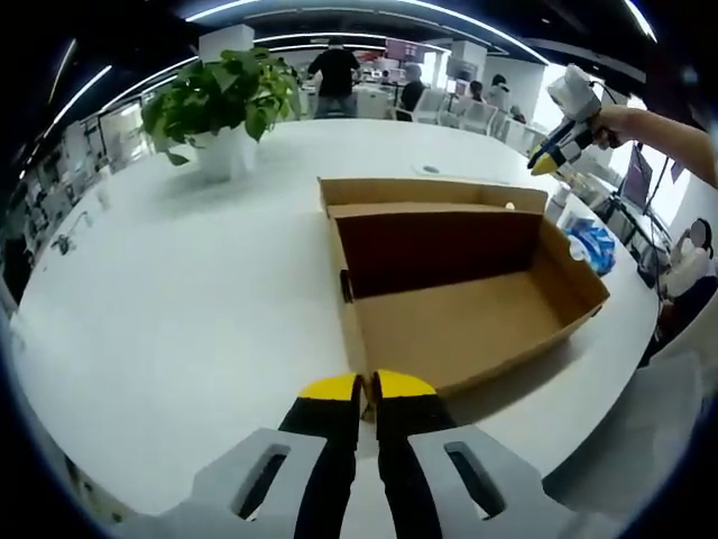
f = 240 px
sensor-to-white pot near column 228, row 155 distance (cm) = 39.7
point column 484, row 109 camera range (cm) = 227.9
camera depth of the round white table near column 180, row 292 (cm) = 23.1
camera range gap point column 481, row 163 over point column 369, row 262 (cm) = 39.6
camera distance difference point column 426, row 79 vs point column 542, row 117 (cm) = 83.9
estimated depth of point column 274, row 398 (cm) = 17.0
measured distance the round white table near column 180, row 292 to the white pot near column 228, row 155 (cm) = 32.0
